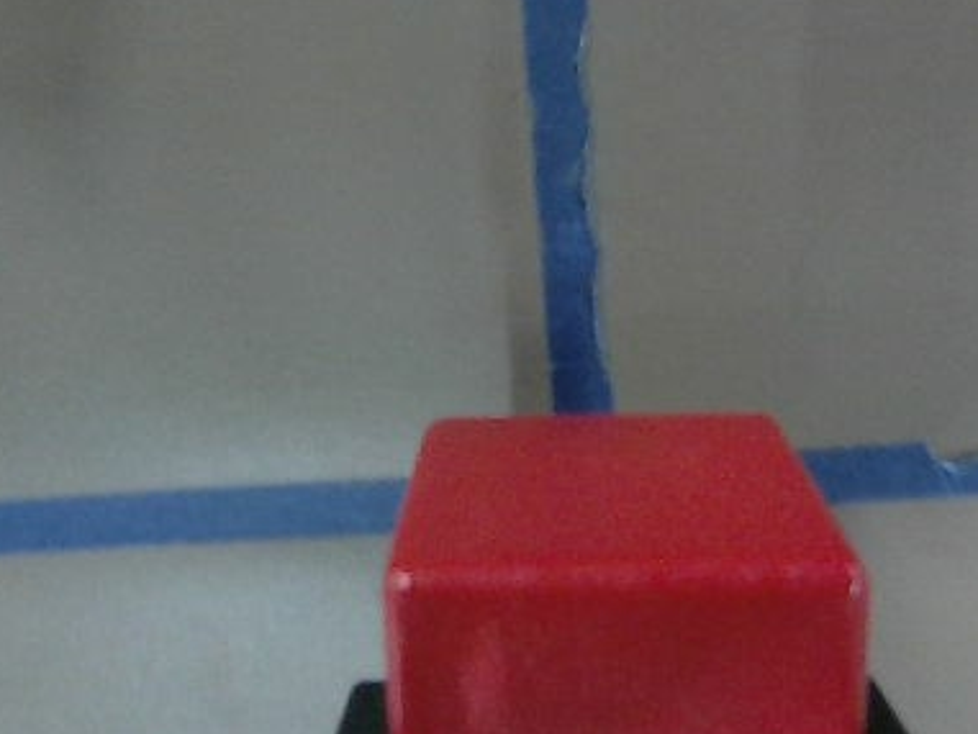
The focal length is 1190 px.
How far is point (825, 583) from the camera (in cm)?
11.8
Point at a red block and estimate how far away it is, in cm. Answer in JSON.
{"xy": [627, 594], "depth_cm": 12.0}
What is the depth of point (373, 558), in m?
0.202
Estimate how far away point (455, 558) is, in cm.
12.3
